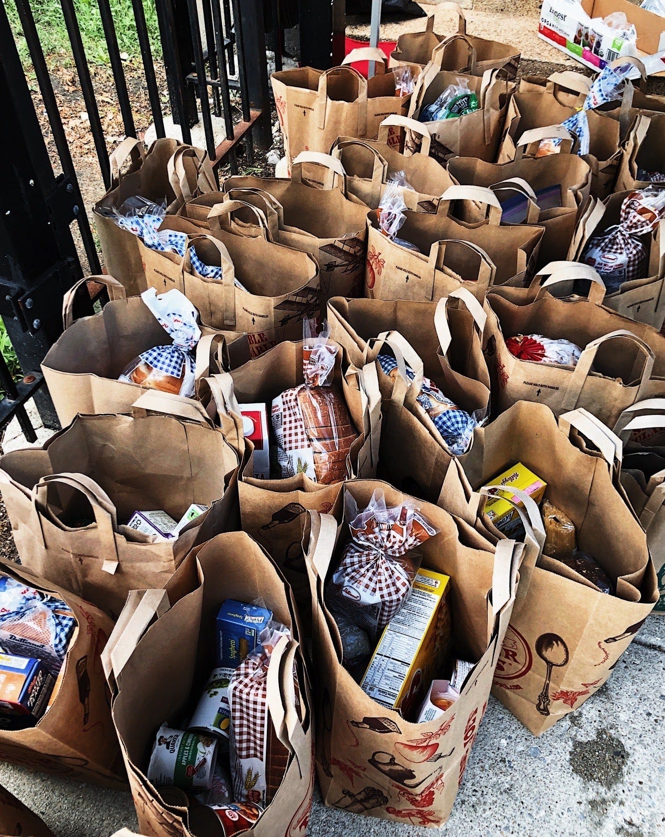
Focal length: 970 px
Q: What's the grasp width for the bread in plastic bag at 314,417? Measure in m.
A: 0.11 m
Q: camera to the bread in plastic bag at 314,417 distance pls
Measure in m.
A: 1.38 m
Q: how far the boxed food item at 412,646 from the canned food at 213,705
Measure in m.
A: 0.26 m
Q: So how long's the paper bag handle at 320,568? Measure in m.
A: 0.18 m
